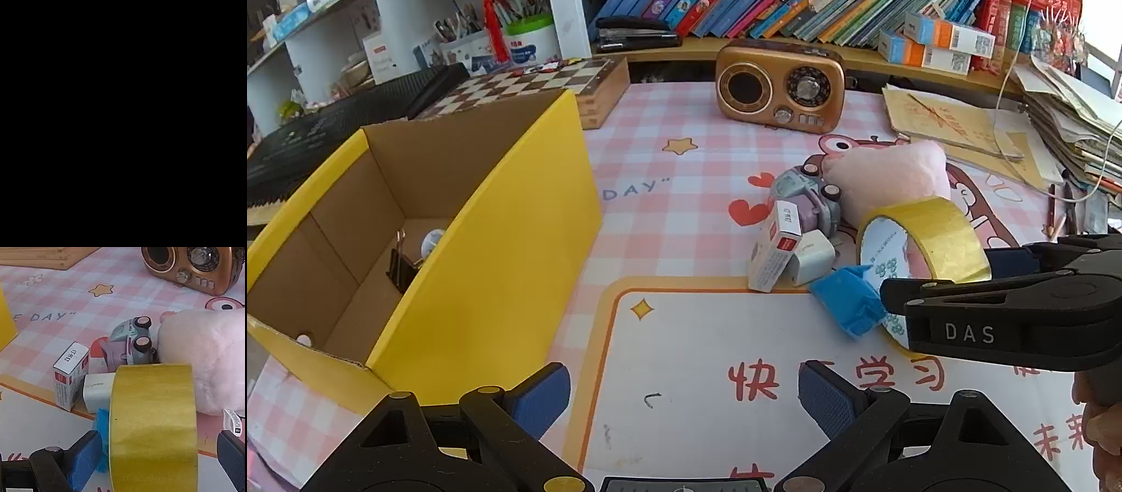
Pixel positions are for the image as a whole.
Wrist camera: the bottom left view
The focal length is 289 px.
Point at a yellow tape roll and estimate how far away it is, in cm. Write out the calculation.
Position in the image: (153, 431)
Edge pixels: (108, 438), (197, 438)
Span in the image = 197 - 108 = 89 px
Physical span: about 4.2 cm
Distance = focal length * physical span / span in the image = 289 * 4.2 / 89 = 13.6 cm
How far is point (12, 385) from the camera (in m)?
0.26
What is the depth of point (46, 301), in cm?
37.6
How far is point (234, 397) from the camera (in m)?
0.20
